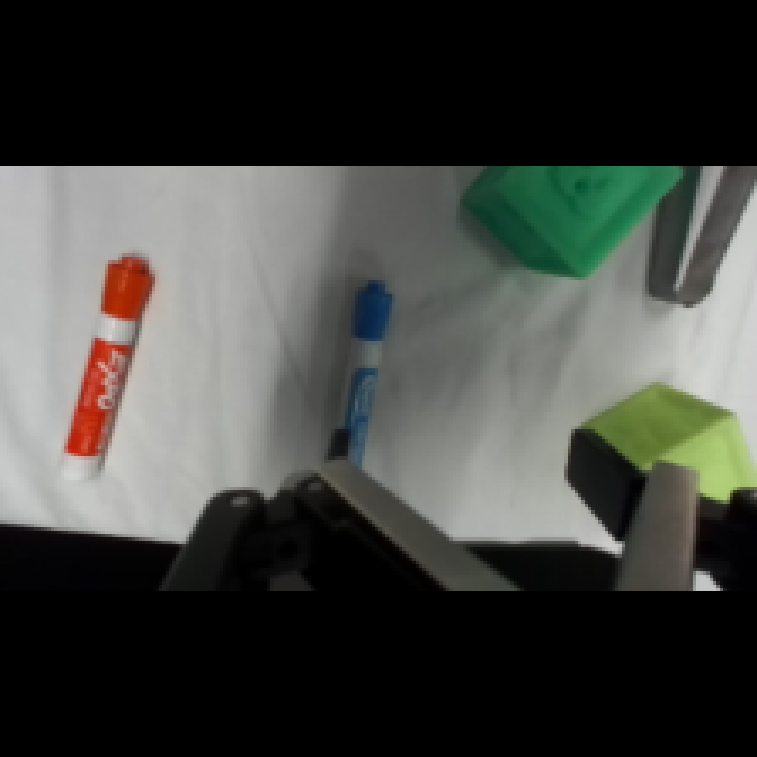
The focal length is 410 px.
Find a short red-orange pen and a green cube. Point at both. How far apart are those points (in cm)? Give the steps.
Short red-orange pen: pixel (109, 366), depth ≈ 20.7 cm
Green cube: pixel (566, 211), depth ≈ 16.9 cm
Difference in the image plane ≈ 22.3 cm
Depth difference = 20.7 - 16.9 = 3.8 cm
Total distance = sqrt(difference in the image plane^2 + depth difference^2) = sqrt(22.3^2 + 3.8^2) = 22.6 cm
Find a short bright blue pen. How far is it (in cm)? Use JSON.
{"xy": [363, 376], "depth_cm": 21.5}
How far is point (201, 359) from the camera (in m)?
0.220
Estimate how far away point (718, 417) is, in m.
0.207
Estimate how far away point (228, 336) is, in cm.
21.8
